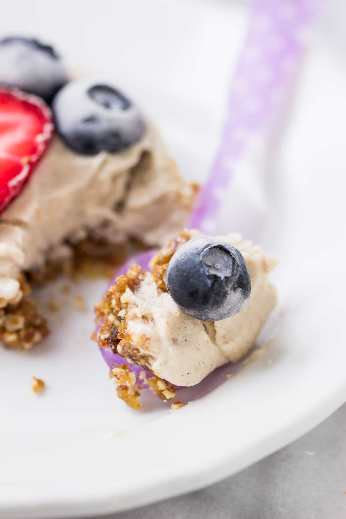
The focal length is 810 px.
| lens-to-blueberry located at x=96, y=118 distance | 13.4 cm |
| lens-to-point x=301, y=94 distance | 15.2 cm |
| point x=49, y=230 depth (from camera) | 14.2 cm |
| depth reading for point x=197, y=218 | 14.8 cm |
| sensor-to-point x=207, y=131 distance | 16.6 cm |
| dist the blueberry located at x=96, y=118 to point x=207, y=131 | 3.8 cm |
